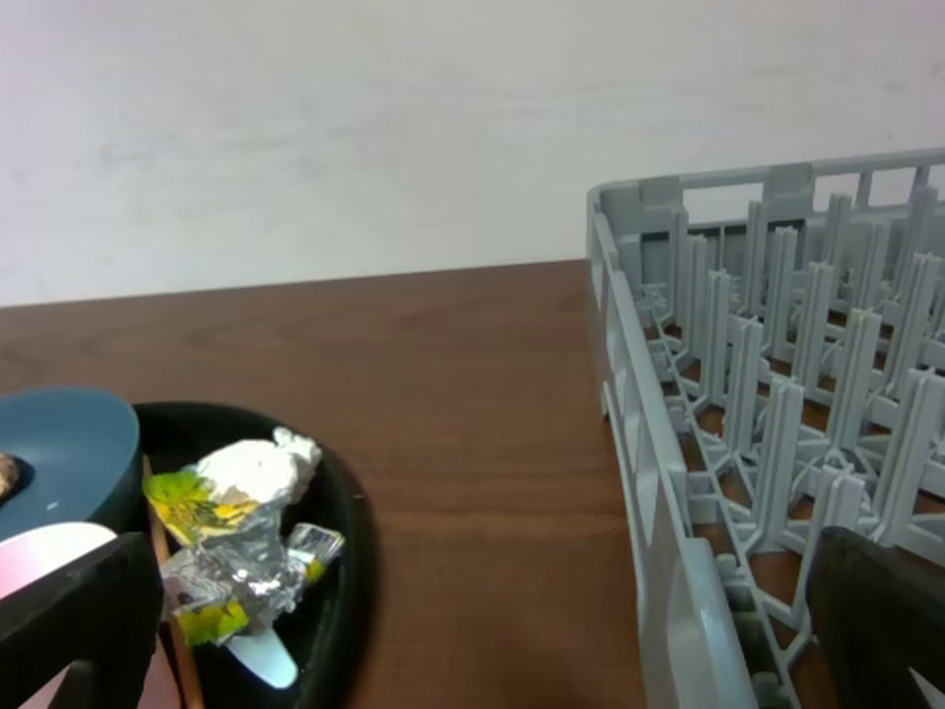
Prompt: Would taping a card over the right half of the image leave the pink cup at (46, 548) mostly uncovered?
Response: yes

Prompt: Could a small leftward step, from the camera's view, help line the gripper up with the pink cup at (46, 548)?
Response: yes

